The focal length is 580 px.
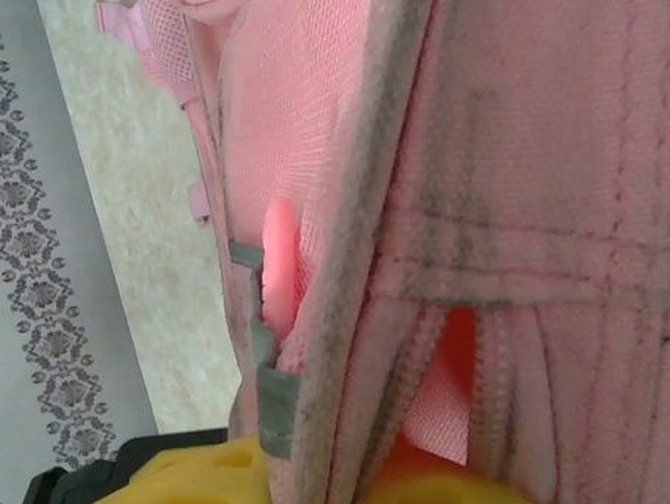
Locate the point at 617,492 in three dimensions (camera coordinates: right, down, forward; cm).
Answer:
(4.4, 3.8, 9.5)

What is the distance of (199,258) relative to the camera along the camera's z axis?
450 mm

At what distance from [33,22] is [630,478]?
758 millimetres

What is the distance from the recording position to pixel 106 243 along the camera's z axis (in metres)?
0.62

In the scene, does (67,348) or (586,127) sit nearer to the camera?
(586,127)

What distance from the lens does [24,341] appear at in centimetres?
62.0

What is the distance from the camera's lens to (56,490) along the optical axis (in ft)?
0.58

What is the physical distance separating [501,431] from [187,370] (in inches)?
19.11

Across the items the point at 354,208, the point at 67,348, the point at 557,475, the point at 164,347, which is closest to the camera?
the point at 354,208

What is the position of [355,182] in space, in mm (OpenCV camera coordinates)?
(2, -8, 65)

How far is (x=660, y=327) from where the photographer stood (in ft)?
0.30

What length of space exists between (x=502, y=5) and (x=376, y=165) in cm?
2.8

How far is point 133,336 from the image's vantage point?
63.3 centimetres

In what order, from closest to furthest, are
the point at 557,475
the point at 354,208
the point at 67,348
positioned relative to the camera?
the point at 354,208 → the point at 557,475 → the point at 67,348

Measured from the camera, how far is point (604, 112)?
8.4cm

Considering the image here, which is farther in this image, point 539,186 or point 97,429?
point 97,429

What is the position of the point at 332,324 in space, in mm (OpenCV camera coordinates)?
(0, 8, 66)

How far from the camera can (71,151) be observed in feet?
2.19

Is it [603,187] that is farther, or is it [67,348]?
[67,348]

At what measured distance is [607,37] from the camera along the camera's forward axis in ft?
0.27

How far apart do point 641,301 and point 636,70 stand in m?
0.03

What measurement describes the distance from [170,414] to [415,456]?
0.57m
